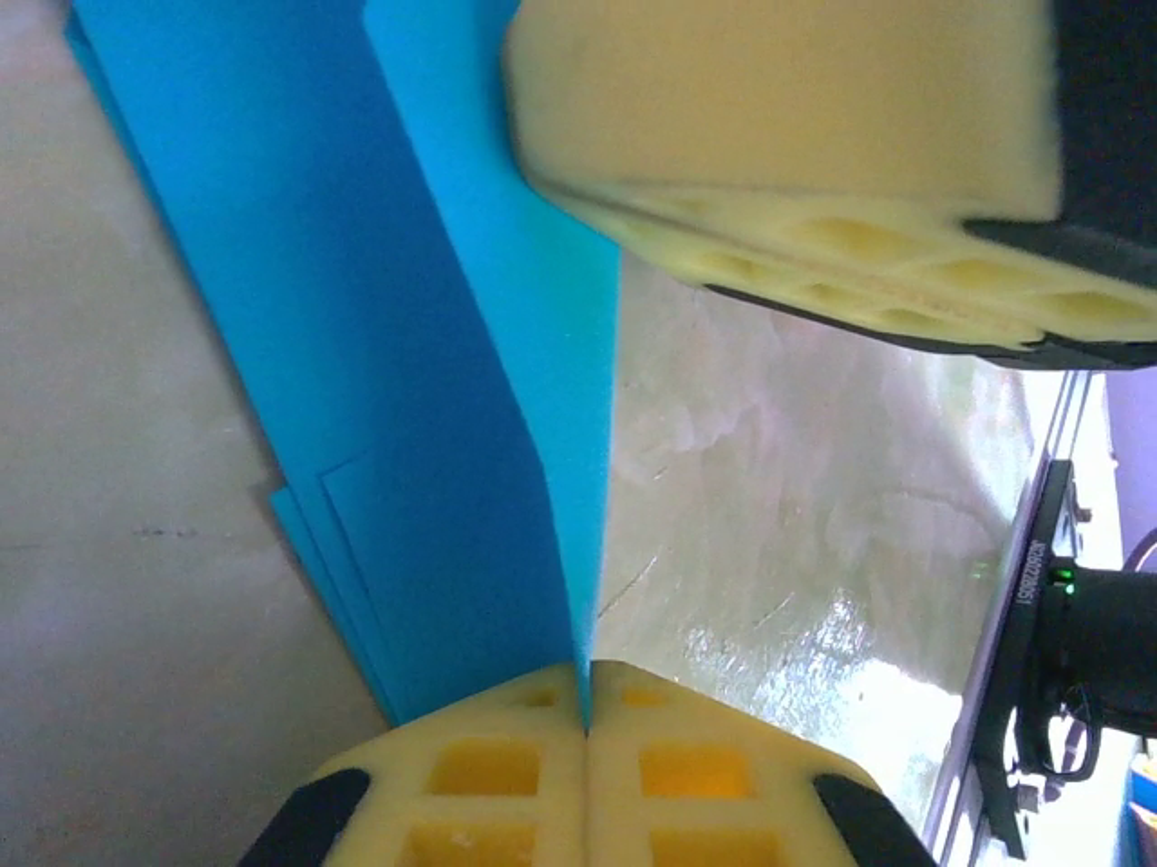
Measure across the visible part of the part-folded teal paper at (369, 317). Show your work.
Physical size: about 3.6 cm
Opposite edges: (241, 374), (579, 226)
Size in pixels = sqrt((579 - 241)^2 + (374 - 226)^2) = 369 px
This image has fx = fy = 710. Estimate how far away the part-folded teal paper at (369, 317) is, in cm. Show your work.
Distance from the camera = focal length * physical size / size in pixels = 710 * 3.6 / 369 = 6.9 cm
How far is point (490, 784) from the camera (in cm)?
7.1
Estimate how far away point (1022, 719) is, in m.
0.28
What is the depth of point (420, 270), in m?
0.07
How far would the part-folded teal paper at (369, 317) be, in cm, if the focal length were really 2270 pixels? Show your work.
Distance from the camera = focal length * physical size / size in pixels = 2270 * 3.6 / 369 = 22.1 cm
